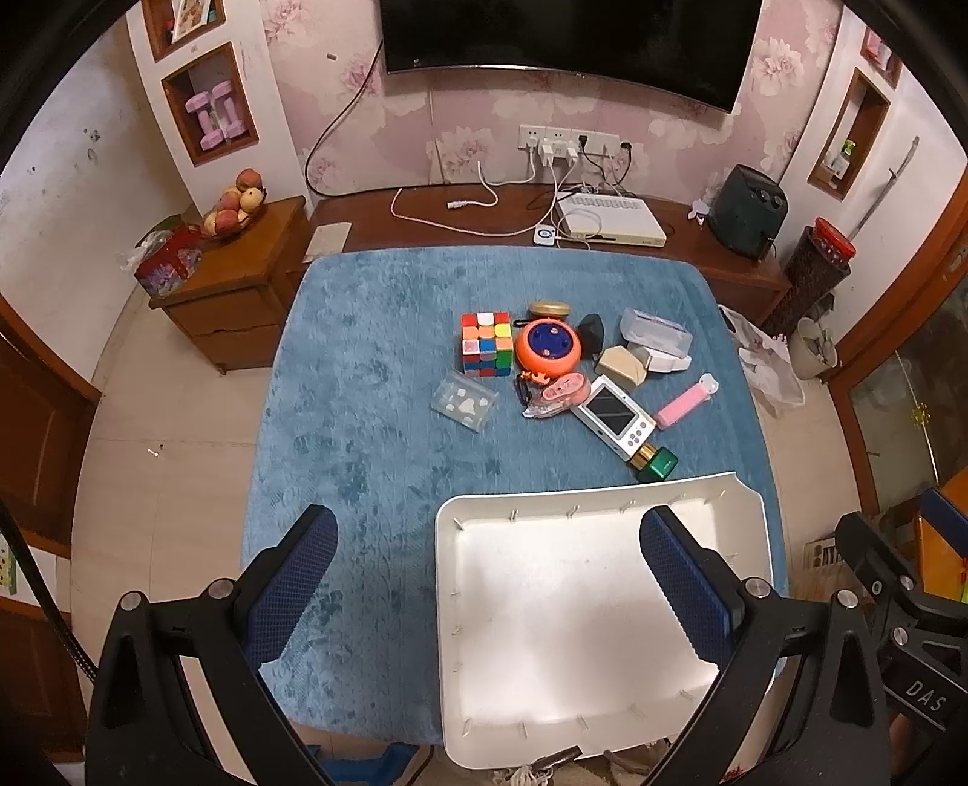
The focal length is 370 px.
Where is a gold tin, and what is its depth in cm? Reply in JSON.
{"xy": [548, 311], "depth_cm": 44.1}
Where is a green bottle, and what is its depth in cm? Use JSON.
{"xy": [655, 463], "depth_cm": 35.6}
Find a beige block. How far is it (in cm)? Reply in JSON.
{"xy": [621, 364], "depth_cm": 42.2}
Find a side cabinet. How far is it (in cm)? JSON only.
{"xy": [237, 283], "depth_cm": 80.2}
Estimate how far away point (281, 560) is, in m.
0.077
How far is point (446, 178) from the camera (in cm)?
109.8
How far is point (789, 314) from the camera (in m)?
1.102
